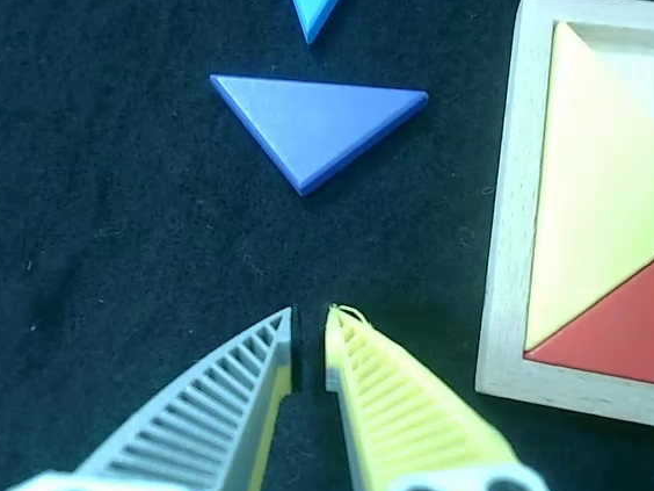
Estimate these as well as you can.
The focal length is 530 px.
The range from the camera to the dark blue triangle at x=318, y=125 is 151 millimetres.
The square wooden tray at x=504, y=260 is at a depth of 144 millimetres.
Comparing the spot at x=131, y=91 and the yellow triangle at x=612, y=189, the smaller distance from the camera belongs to the yellow triangle at x=612, y=189.
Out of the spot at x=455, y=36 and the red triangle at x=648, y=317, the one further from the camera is the spot at x=455, y=36.
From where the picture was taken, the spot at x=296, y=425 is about 142 millimetres away.
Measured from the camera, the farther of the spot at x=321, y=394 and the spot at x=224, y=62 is the spot at x=224, y=62.
